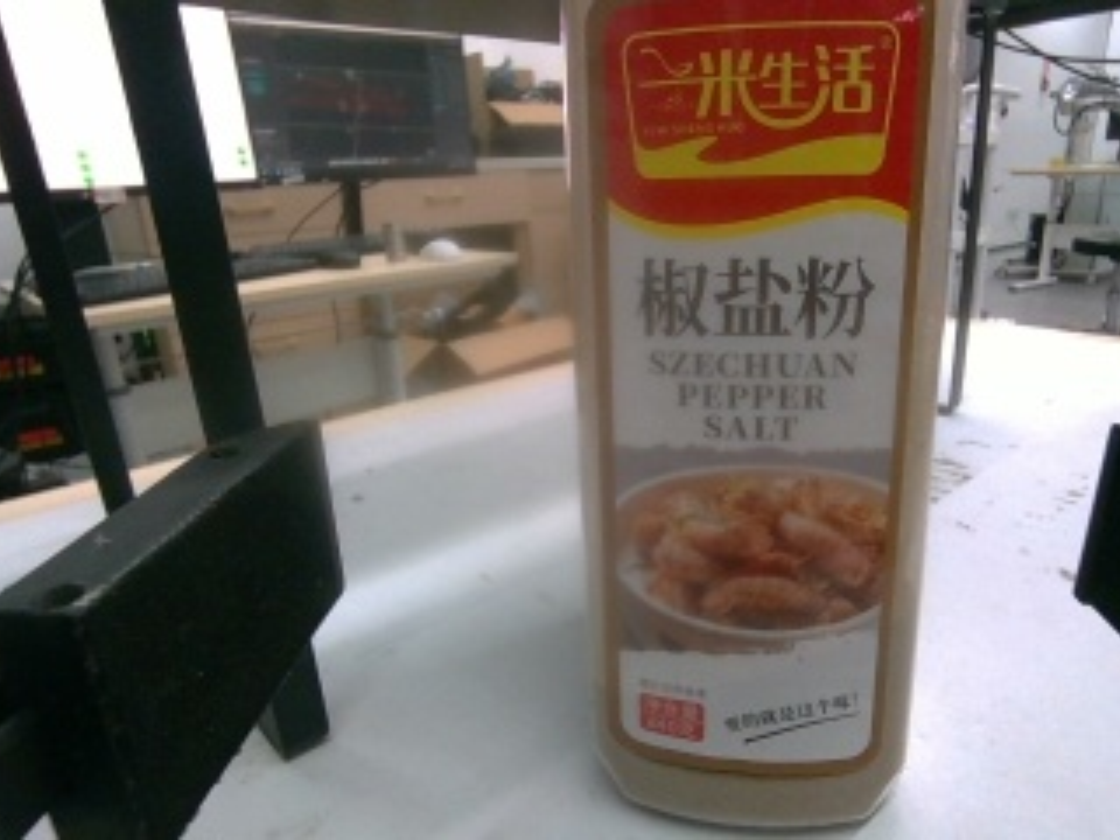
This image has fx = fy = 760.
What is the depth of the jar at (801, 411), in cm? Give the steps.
Physical span ≈ 6.6 cm
Endpoints: (578, 403), (932, 417)
Apparent span = √((932 − 578)² + (417 − 403)²) = 354 px
Distance = focal length × physical span / apparent span = 760 × 6.6 / 354 = 14.2 cm
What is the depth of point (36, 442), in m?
2.07
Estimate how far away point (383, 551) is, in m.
0.29
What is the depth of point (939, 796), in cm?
17.3
